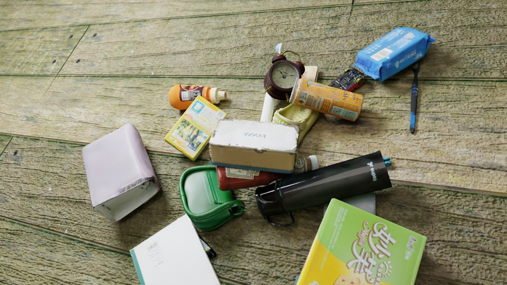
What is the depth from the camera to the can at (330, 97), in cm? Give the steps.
Edge pixels: (292, 89), (361, 109)
Physical size across the view ≈ 15.1 cm
Size in the image = √((361 − 292)² + (109 − 89)²) = 72 px
Focal length ≈ 360 px
Depth = focal length × physical size ÷ size in the image = 360 × 15.1 ÷ 72 = 75.5 cm
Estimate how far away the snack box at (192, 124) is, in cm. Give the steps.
Edge pixels: (212, 104), (179, 151)
Physical size across the view ≈ 14.0 cm
Size in the image = √((212 − 179)² + (151 − 104)²) = 57 px
Depth = focal length × physical size ÷ size in the image = 360 × 14.0 ÷ 57 = 88.4 cm
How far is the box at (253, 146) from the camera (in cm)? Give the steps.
Edge pixels: (209, 140), (297, 150)
Physical size across the view ≈ 17.1 cm
Size in the image = √((297 − 209)² + (150 − 140)²) = 89 px
Depth = focal length × physical size ÷ size in the image = 360 × 17.1 ÷ 89 = 69.2 cm
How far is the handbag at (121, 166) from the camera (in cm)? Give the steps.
Edge pixels: (102, 136), (133, 211)
Physical size across the view ≈ 19.2 cm
Size in the image = √((133 − 102)² + (211 − 136)²) = 81 px
Depth = focal length × physical size ÷ size in the image = 360 × 19.2 ÷ 81 = 85.3 cm
